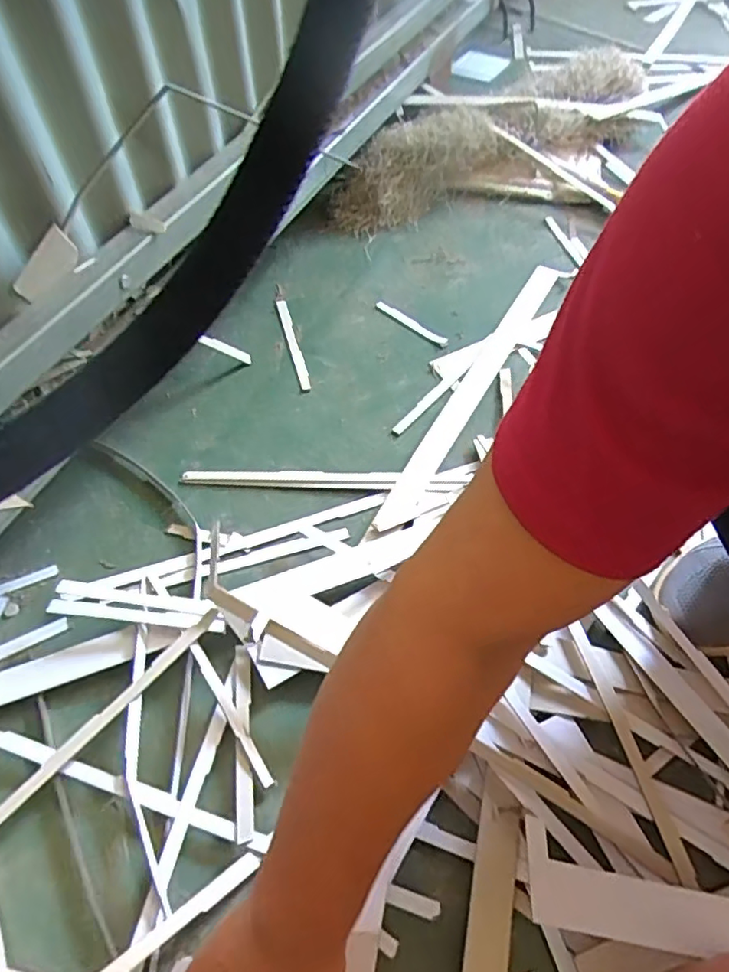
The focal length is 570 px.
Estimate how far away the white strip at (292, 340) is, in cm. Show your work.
Edges: (279, 298), (307, 392)
Real span ~ 12.3 cm
Span in pixels = sqrt((307 - 279)**2 + (392 - 298)**2) = 98 px
Distance from the camera = focal length * real span / span in pixels = 570 * 12.3 / 98 = 71.5 cm
